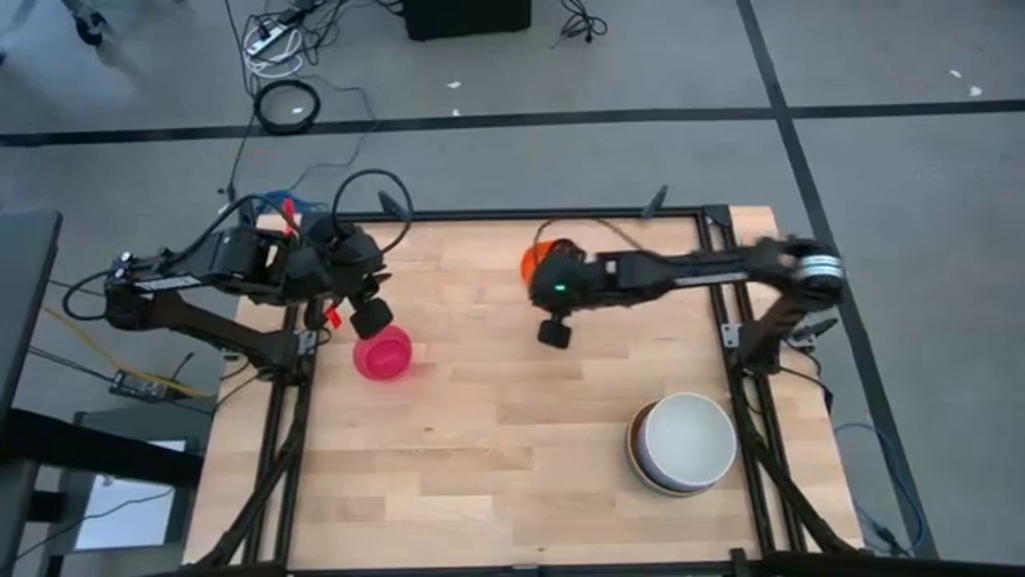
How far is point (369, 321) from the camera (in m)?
0.711
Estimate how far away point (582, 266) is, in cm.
77.0
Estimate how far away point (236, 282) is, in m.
0.577
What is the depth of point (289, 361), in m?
0.912
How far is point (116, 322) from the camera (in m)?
0.690
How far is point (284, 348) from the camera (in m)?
0.910
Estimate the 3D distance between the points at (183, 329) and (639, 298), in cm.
68.9
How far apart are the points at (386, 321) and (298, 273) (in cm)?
14.7
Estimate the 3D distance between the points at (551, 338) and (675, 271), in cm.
24.8
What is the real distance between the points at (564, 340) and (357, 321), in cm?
35.5
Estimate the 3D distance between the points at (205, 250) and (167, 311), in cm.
22.0
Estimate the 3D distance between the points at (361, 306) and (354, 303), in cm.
1.9
